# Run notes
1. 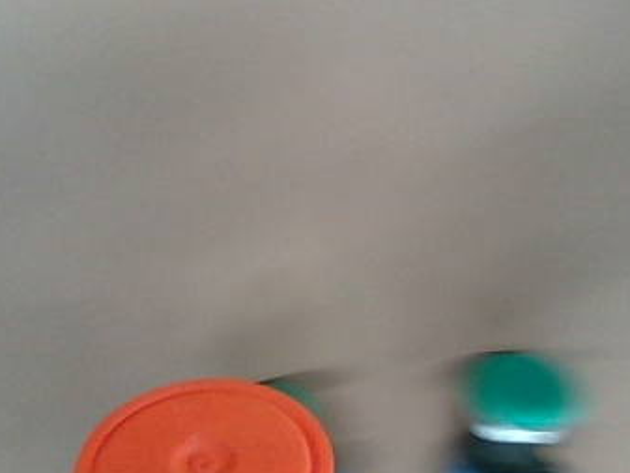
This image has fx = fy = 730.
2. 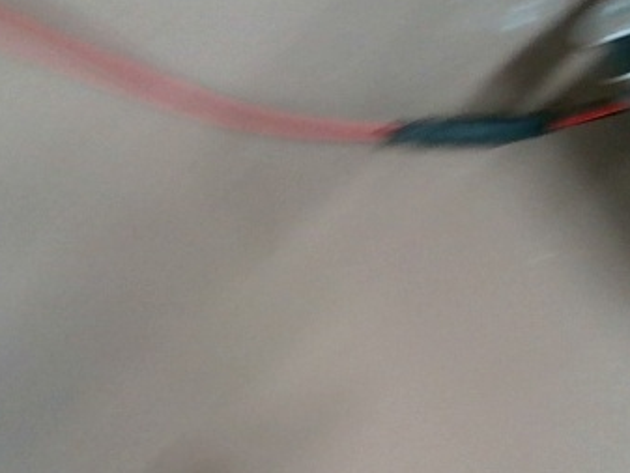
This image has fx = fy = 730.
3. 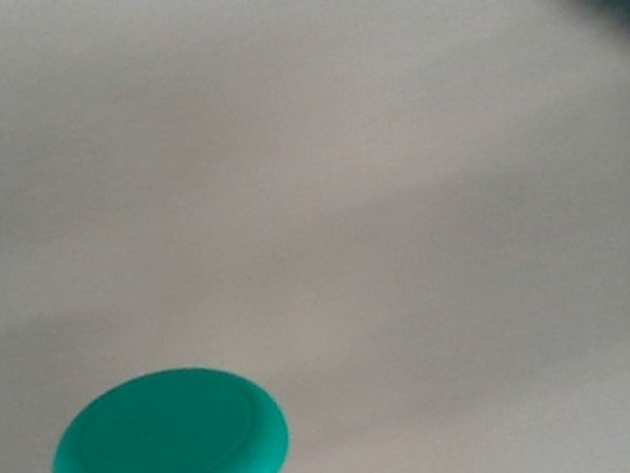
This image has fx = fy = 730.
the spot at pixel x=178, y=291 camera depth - 8.2 inches
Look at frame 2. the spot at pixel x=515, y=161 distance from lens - 10.9 inches
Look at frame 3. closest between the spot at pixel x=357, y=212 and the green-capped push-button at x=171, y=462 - the green-capped push-button at x=171, y=462
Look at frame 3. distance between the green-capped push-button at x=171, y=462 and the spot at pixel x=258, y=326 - 4.2 inches
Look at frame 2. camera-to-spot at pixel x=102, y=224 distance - 10.0 inches
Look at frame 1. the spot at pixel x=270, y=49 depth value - 8.9 inches
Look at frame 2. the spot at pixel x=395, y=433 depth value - 11.9 inches
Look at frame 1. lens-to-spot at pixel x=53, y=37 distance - 8.6 inches
